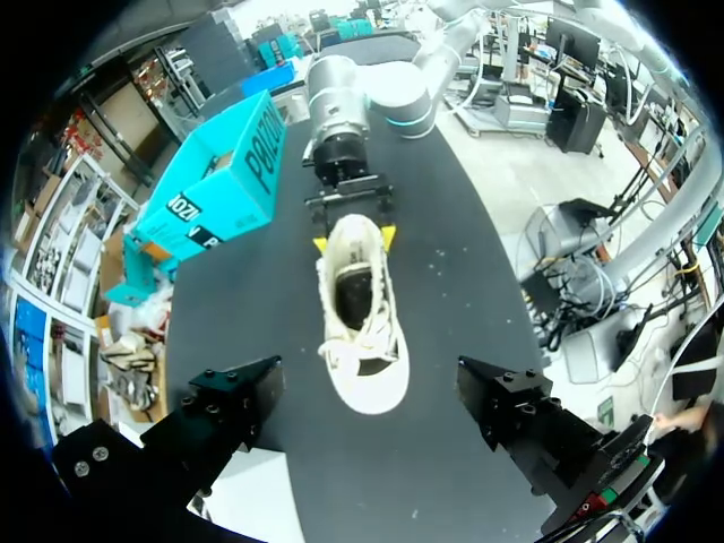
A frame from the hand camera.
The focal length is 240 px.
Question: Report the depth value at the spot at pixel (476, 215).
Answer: About 36.0 cm from the camera.

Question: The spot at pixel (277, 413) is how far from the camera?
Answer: About 28.9 cm.

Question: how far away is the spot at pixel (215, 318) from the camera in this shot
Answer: Maybe 37.1 cm.

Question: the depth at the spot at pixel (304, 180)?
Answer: It's about 46.6 cm away.

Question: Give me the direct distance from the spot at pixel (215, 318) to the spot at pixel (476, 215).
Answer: They're about 49.5 cm apart.

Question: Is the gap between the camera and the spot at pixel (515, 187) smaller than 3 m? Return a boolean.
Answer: true

